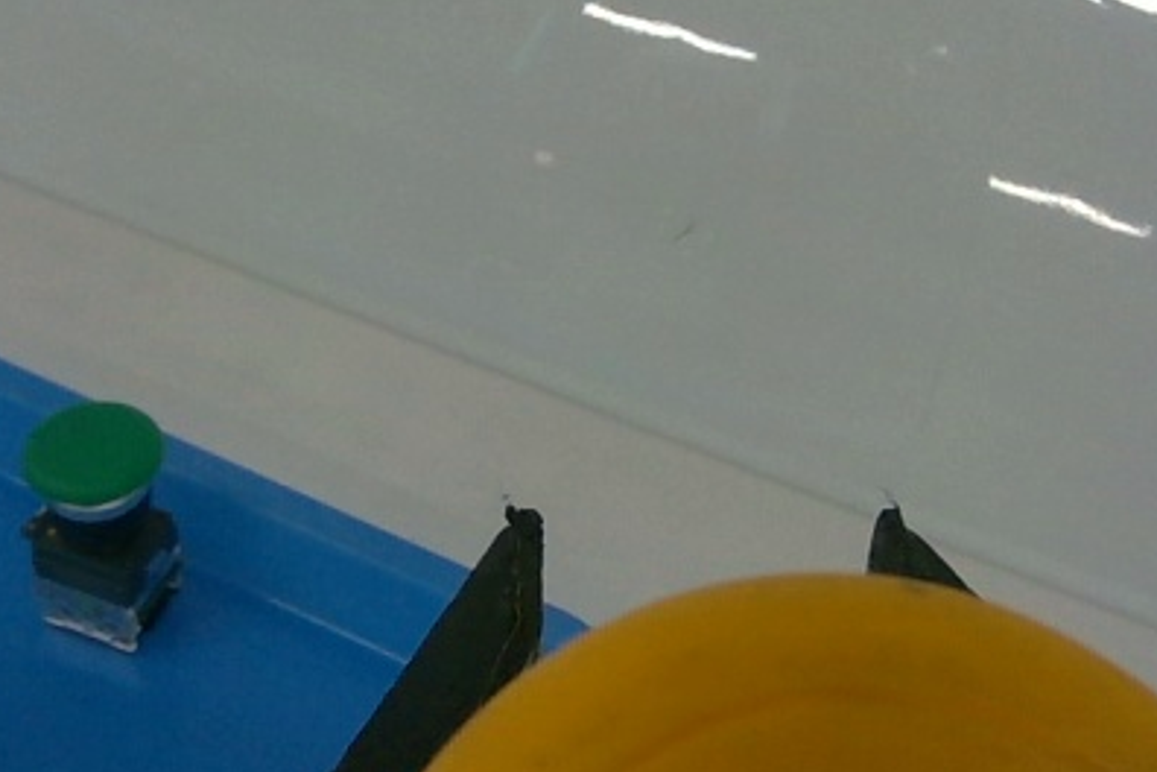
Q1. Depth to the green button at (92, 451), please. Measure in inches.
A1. about 12.9 inches

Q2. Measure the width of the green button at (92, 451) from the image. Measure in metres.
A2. about 0.037 metres

